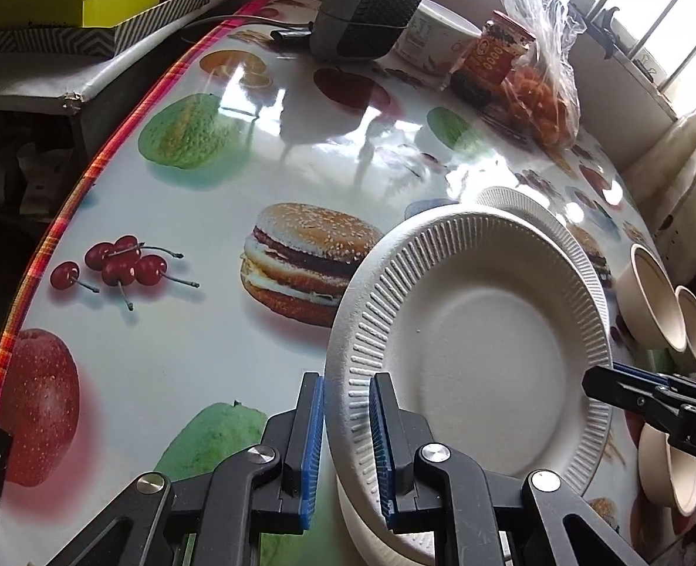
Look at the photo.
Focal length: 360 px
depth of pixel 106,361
14.1 cm.
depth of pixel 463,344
15.7 cm.
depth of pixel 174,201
19.6 cm.
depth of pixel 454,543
5.0 cm.
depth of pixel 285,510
6.4 cm.
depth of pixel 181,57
27.6 cm.
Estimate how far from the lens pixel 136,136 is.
21.0 cm.
